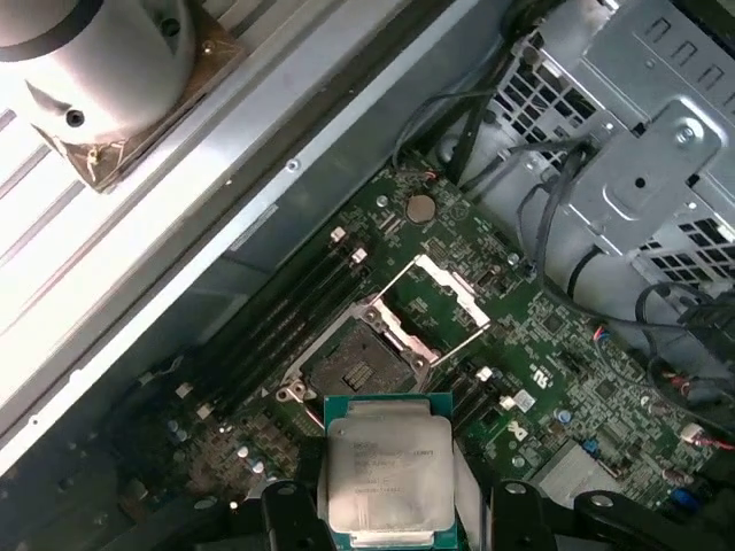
Question: Check whether the distance from the camera to pixel [397, 75] exceeds 7.7 cm. (Y/N)
Answer: Y

Question: between pixel [385, 224] and pixel [606, 217] which is further from camera
Answer: Pixel [385, 224] is the farther one.

Question: What's the depth to the cpu cover at pixel [446, 301] in cm?
Answer: 32 cm, roughly.

